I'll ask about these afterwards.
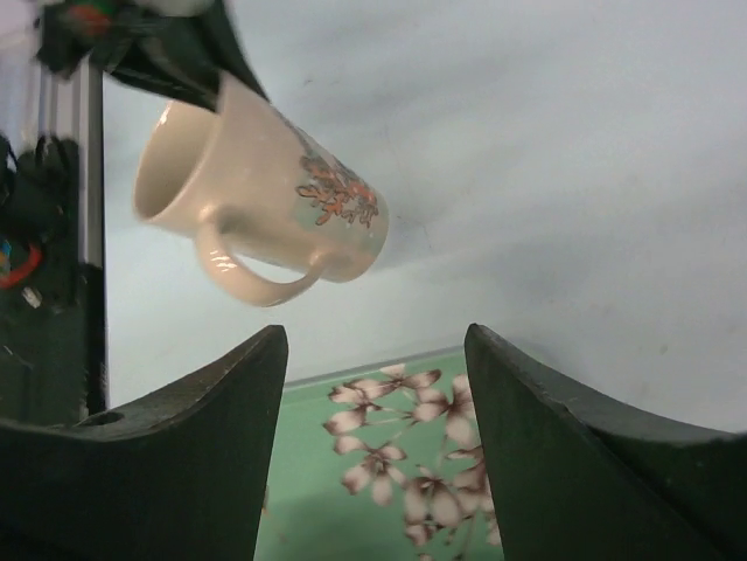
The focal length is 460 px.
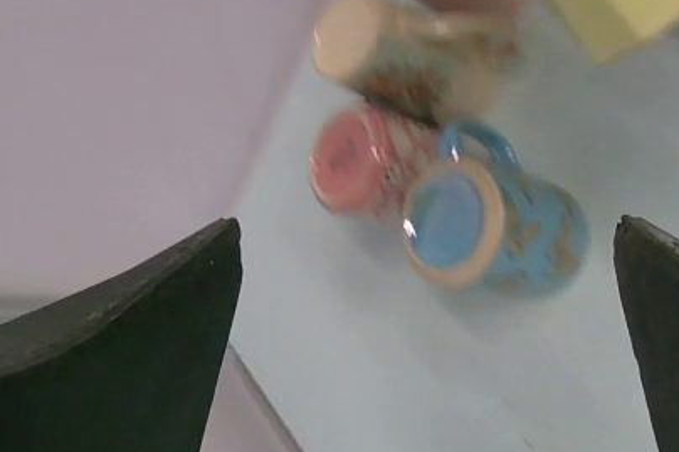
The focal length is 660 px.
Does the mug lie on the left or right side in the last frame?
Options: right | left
right
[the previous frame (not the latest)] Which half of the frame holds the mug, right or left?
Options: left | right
left
